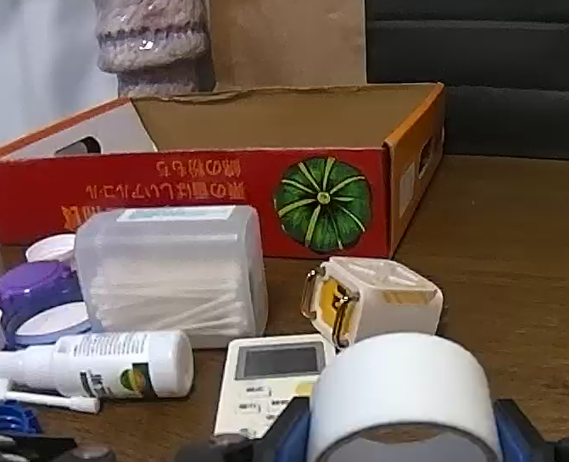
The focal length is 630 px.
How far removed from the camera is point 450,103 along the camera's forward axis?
56.5 centimetres

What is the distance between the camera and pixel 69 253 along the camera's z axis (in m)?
0.410

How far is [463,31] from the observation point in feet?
1.776

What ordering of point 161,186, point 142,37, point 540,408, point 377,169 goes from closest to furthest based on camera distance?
1. point 540,408
2. point 377,169
3. point 161,186
4. point 142,37

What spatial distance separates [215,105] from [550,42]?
326 millimetres

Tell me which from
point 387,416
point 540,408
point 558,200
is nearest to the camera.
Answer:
point 387,416

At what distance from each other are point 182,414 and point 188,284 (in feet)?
0.197

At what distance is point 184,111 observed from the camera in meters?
0.637

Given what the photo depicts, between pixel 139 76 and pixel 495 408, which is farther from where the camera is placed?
pixel 139 76

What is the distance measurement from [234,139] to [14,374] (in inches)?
15.72

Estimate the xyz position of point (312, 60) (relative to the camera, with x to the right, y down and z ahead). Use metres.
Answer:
(0.026, -0.180, 0.652)

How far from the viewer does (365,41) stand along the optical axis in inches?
23.05

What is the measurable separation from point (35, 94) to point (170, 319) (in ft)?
2.589

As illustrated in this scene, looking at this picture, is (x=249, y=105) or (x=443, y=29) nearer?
(x=443, y=29)

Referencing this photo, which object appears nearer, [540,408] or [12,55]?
[540,408]

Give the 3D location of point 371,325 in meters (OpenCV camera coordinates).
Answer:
(0.036, 0.039, 0.256)

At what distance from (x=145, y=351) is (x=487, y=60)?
42.4cm

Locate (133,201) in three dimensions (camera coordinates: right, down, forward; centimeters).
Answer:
(-10.2, -2.0, 41.5)

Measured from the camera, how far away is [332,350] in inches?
10.52

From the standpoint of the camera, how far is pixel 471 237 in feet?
1.292

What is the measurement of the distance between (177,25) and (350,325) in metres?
0.533

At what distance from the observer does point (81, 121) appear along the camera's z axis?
0.581m

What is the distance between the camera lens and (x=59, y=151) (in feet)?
1.794
